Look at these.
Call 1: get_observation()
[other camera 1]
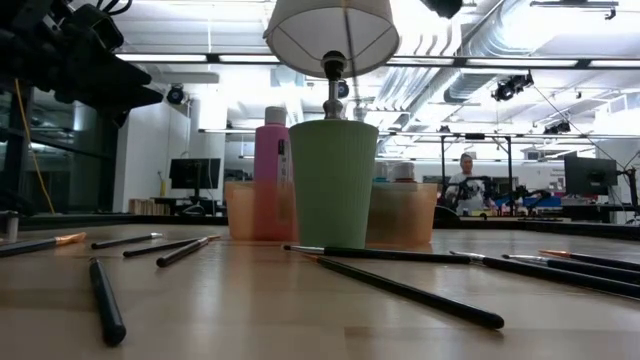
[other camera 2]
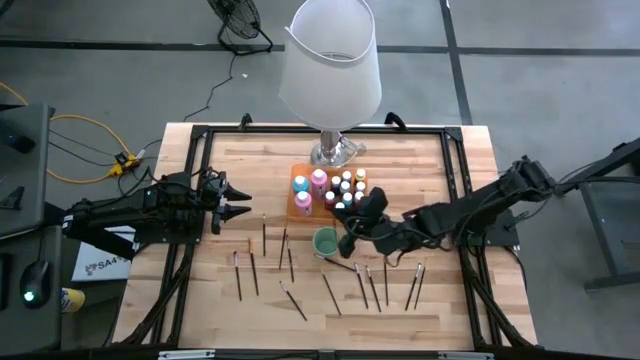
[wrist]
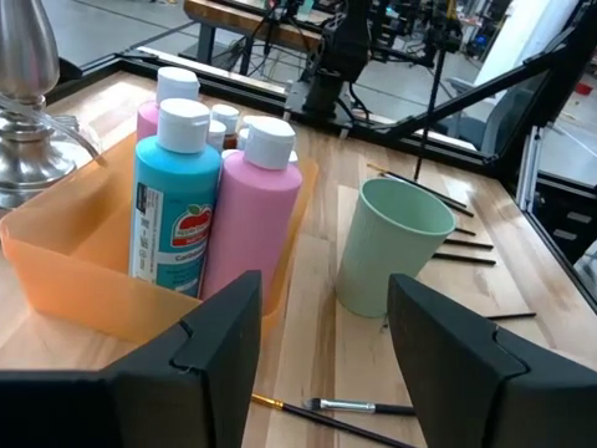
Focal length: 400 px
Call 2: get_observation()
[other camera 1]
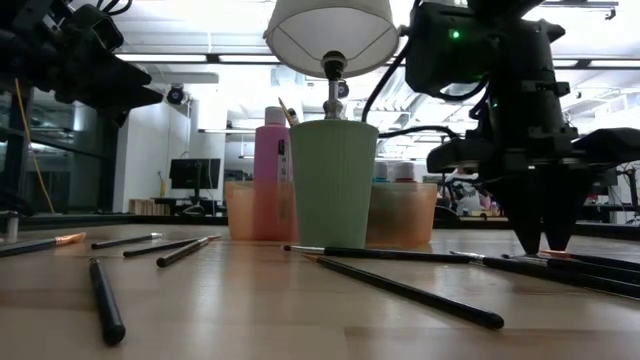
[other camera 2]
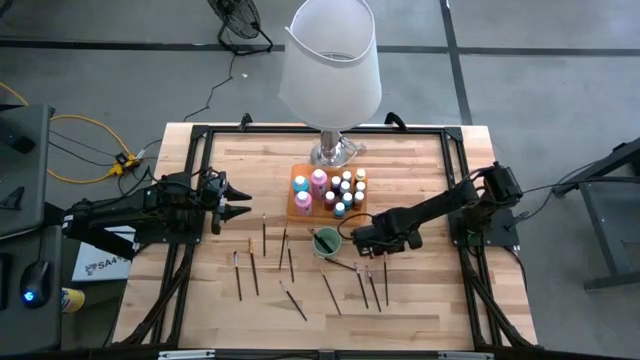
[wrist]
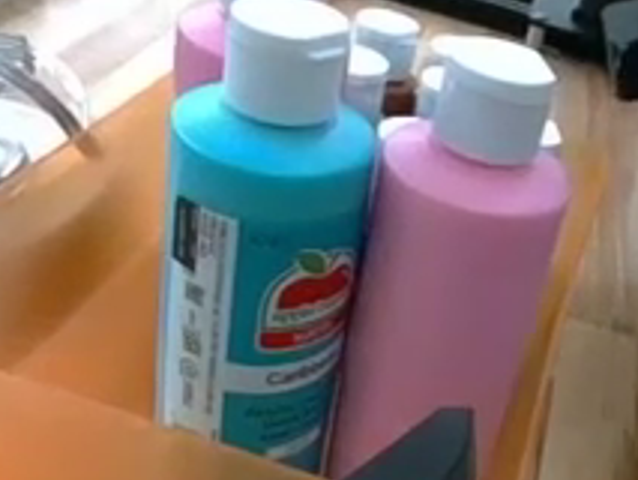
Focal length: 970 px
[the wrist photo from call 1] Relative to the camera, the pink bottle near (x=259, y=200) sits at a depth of 0.23 meters.
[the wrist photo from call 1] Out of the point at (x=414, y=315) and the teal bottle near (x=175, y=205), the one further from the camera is the teal bottle near (x=175, y=205).
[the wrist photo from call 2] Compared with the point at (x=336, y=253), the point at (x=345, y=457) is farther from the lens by 0.04 meters.
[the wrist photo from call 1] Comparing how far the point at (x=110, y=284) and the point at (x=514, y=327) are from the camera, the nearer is the point at (x=110, y=284).
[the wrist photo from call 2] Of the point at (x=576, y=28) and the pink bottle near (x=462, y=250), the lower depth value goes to the pink bottle near (x=462, y=250).
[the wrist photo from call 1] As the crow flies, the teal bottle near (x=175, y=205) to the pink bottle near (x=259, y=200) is 0.05 meters.
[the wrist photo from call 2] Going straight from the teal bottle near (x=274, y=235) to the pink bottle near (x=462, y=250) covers 0.04 meters.
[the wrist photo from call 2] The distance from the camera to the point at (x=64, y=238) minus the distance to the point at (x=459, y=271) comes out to 0.14 meters.
